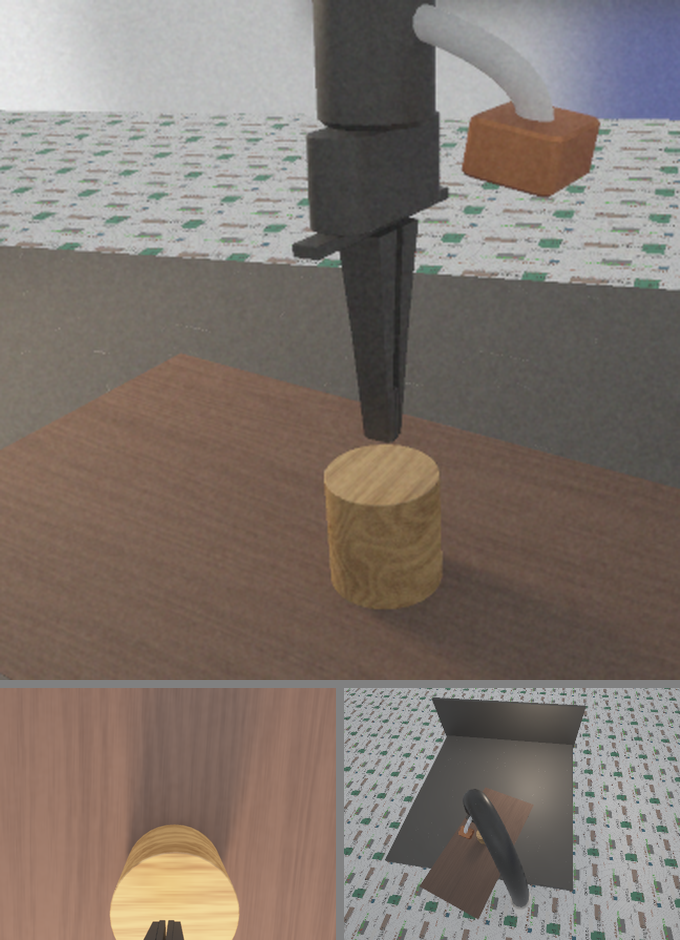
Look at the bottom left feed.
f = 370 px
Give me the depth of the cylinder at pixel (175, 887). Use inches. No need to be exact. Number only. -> 6
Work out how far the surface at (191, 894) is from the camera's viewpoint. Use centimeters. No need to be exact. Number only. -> 16
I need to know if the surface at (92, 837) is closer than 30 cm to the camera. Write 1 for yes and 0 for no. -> 1
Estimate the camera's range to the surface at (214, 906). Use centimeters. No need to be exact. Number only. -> 16
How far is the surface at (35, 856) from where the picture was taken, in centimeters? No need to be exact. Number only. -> 22
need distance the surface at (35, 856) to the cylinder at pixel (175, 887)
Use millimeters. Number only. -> 101
